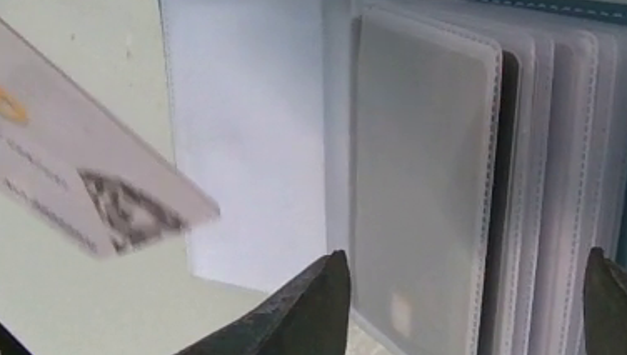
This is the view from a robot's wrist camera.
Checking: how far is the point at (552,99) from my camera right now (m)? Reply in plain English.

The estimated depth of the point at (552,99) from the camera is 0.147 meters.

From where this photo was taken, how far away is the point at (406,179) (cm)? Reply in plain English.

The point at (406,179) appears at a camera distance of 17.5 centimeters.

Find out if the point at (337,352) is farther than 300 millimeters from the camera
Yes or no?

No

